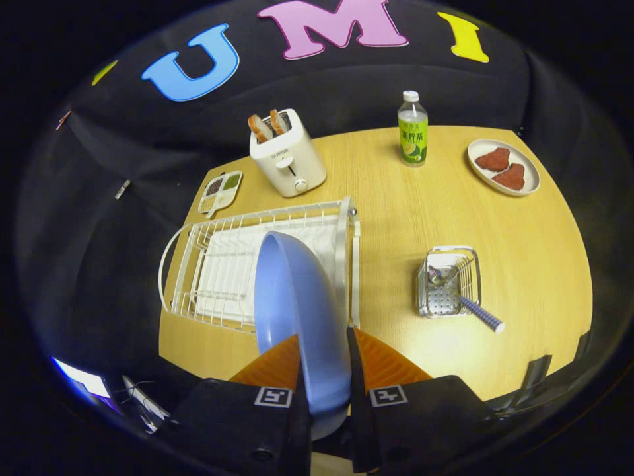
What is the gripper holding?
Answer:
It is holding a blue dish, like a plate or bowl.
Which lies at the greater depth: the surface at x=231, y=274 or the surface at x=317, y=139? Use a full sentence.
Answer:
Seen from the camera, of the surface at x=231, y=274 and the surface at x=317, y=139 the further one is the surface at x=317, y=139.
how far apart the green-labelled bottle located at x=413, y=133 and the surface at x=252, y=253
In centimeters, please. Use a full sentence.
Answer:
Between the green-labelled bottle located at x=413, y=133 and the surface at x=252, y=253, the distance is 43.8 cm.
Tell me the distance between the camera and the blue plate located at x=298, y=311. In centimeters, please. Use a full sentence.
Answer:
The depth at the blue plate located at x=298, y=311 is 9.8 cm.
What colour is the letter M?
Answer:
The letter M is pink.
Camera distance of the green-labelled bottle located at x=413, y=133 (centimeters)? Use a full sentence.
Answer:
The depth at the green-labelled bottle located at x=413, y=133 is 35.2 cm.
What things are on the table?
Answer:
Toaster with bread, bottle, plate of meat-like pieces, dish rack, metal basket with utensil, small compartment tray.
